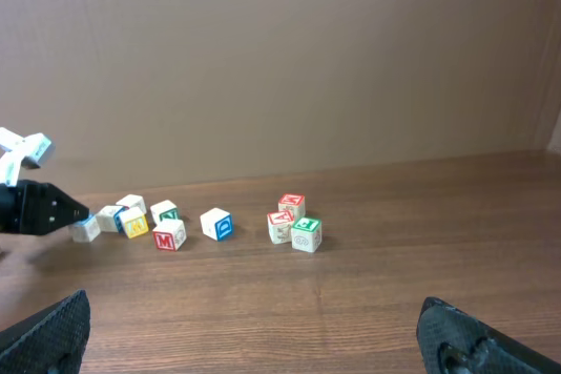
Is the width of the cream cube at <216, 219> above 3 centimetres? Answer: Yes
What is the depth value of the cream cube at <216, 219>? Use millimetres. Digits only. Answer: 457
